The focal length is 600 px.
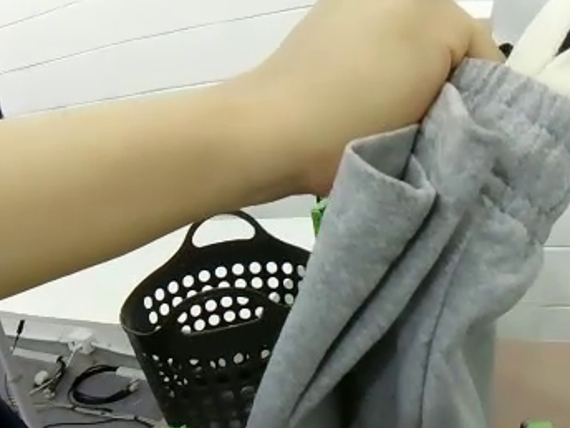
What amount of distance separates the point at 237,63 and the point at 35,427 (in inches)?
60.28

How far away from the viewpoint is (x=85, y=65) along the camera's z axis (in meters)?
2.179

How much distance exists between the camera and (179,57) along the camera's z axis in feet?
6.702

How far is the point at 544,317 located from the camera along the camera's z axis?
6.139 feet

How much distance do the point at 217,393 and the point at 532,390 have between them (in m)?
0.418

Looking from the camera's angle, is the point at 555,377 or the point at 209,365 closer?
the point at 209,365

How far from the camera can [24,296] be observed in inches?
49.30

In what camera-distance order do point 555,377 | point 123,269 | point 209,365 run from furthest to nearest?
point 123,269
point 555,377
point 209,365

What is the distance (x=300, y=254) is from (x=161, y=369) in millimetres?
234

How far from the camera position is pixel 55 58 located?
87.48 inches

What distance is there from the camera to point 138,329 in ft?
2.116

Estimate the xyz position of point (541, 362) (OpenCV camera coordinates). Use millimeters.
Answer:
(364, 205, 778)

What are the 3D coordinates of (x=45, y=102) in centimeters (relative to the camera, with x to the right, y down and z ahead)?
(-97.2, -46.6, 229.0)

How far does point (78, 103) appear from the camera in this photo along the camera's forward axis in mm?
2232

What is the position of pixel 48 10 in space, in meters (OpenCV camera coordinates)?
(-0.930, -0.820, 2.174)

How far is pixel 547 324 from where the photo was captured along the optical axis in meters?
1.873

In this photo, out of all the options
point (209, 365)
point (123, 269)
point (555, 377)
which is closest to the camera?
point (209, 365)

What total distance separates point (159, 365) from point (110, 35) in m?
1.819

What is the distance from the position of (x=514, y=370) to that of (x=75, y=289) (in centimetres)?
91.2

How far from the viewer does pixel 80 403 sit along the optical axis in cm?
234.9

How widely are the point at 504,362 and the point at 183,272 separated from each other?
462 mm

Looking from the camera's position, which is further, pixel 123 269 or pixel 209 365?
pixel 123 269
